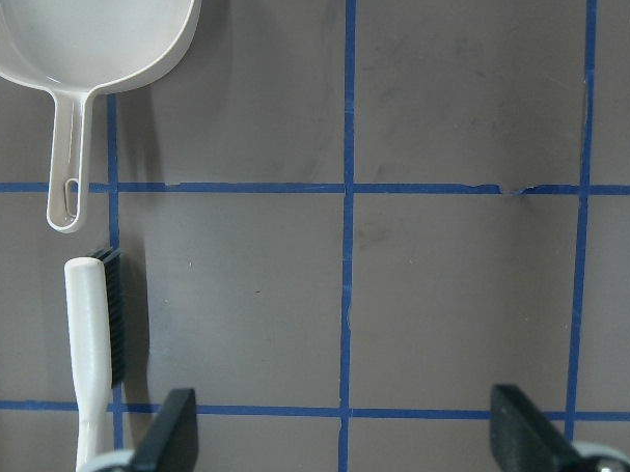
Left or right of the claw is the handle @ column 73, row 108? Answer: left
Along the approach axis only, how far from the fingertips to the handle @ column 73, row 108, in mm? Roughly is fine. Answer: roughly 285 millimetres
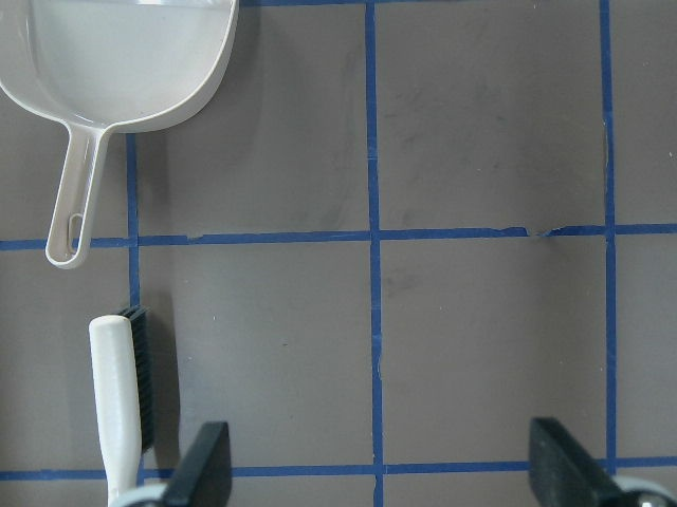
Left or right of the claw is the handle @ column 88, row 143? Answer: left
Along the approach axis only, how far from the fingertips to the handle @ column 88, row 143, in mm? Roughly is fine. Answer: roughly 288 millimetres
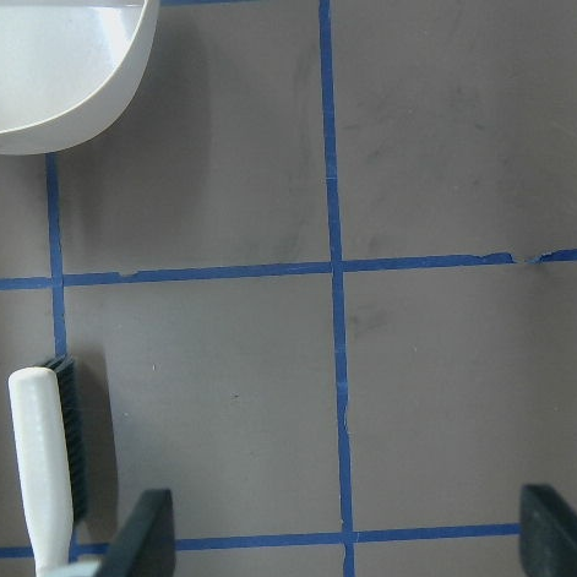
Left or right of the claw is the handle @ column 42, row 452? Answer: left
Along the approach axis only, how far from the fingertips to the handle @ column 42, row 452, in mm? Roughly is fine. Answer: roughly 277 millimetres
